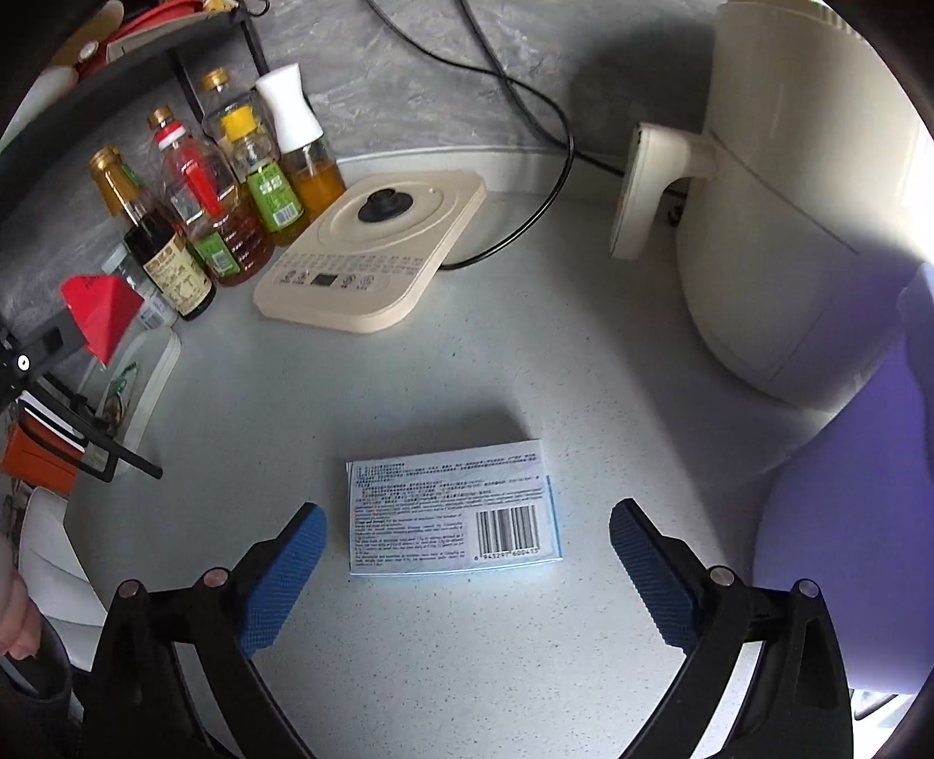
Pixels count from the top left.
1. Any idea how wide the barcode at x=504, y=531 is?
2.9cm
